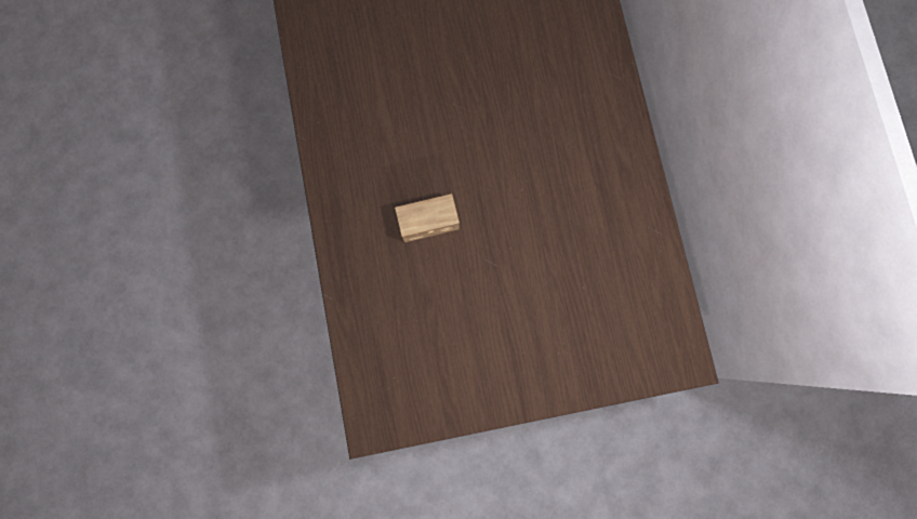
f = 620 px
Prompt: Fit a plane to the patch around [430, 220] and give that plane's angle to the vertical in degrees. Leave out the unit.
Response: 90

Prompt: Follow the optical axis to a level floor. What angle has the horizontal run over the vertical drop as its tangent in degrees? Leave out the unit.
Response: 9

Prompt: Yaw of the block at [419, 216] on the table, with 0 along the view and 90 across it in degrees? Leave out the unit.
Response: 76

